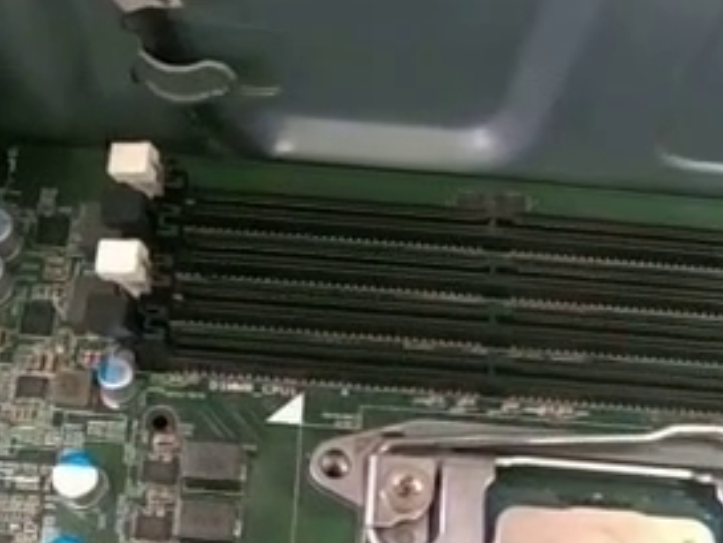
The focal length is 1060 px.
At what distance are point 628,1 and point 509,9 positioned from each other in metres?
0.02

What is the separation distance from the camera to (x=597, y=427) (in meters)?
0.19

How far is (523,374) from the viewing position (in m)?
0.20

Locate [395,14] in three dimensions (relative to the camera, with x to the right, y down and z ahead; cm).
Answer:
(0.5, -4.3, 18.5)

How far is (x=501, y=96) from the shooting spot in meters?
0.20

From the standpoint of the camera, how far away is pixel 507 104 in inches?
8.02

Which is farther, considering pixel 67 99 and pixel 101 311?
pixel 67 99

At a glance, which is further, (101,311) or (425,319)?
(425,319)

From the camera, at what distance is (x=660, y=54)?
0.611 ft

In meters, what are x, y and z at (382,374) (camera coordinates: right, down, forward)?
(0.004, 0.019, 0.193)

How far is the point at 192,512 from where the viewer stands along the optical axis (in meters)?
0.17

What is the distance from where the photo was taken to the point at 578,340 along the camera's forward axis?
19.9 cm

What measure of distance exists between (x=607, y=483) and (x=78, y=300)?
102mm

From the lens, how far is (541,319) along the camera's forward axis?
20.0cm

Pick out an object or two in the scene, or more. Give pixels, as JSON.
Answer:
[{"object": "thin wire lever", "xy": [573, 435]}]

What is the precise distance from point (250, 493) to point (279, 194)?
0.196ft

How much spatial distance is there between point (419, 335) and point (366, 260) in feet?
0.06
